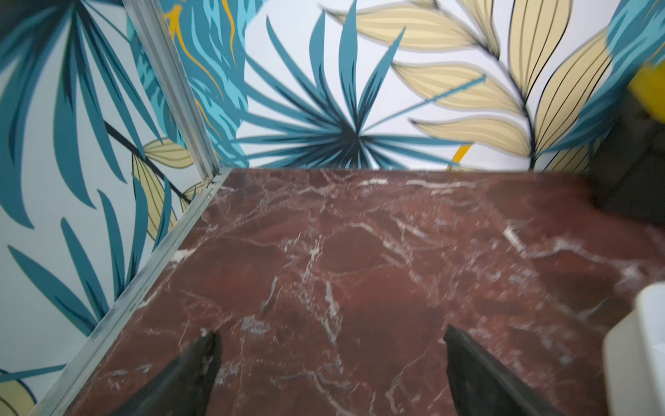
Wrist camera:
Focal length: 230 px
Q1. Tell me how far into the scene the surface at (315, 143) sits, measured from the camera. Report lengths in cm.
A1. 46.6 cm

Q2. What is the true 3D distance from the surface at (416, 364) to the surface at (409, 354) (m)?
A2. 0.010 m

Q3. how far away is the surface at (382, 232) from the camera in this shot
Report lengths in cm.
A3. 33.5 cm

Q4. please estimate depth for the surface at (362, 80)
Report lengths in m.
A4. 0.396 m

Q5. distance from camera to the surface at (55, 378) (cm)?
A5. 24.3 cm

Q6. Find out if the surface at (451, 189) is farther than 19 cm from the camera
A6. Yes

